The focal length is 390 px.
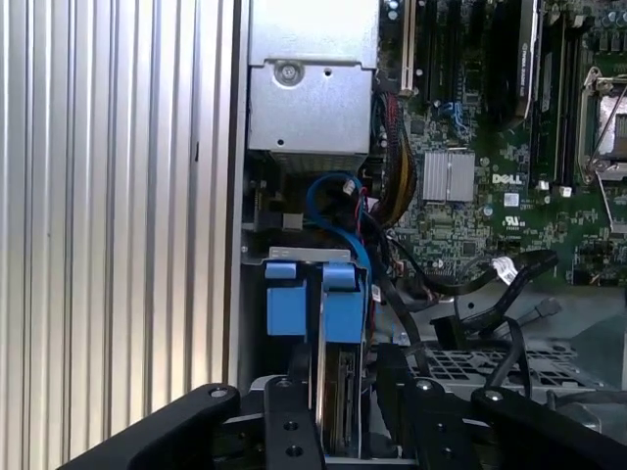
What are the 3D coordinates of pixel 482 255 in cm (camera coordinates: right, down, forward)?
(14.9, 1.4, 34.2)

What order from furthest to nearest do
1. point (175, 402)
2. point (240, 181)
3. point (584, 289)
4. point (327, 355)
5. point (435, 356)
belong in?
point (584, 289) > point (435, 356) > point (327, 355) > point (240, 181) > point (175, 402)

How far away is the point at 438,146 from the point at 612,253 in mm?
179

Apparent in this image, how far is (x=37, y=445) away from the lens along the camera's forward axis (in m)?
0.37

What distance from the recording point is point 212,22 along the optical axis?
1.185 feet

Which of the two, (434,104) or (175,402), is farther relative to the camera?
(434,104)

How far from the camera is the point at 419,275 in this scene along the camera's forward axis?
1.121 ft

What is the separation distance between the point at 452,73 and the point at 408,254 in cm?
16.1

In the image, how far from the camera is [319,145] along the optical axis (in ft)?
0.65

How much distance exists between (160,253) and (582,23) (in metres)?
0.42

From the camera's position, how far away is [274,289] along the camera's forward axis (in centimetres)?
21.0

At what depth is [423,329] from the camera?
358 mm

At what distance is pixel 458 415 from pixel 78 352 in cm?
38.5

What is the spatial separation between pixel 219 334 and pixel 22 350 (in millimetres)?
194

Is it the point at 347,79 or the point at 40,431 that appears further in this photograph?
the point at 40,431

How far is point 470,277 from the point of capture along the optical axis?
0.34 m

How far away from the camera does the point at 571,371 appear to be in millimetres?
299

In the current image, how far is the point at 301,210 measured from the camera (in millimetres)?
275

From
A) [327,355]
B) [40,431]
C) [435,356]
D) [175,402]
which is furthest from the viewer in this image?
[40,431]

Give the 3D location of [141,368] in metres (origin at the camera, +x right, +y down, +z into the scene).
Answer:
(-0.167, 0.125, 0.372)

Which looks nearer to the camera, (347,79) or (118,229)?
(347,79)

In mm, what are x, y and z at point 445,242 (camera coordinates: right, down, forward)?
(116, 2, 342)

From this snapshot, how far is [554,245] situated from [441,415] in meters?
0.31
